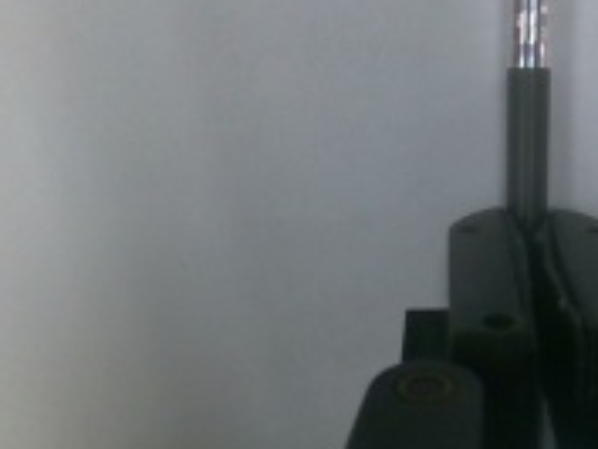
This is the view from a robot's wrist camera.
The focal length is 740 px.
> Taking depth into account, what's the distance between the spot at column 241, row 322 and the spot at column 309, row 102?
1.4 inches
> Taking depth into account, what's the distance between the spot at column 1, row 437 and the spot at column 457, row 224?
3.4 inches
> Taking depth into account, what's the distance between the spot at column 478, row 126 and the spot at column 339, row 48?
0.9 inches
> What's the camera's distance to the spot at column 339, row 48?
4.3 inches
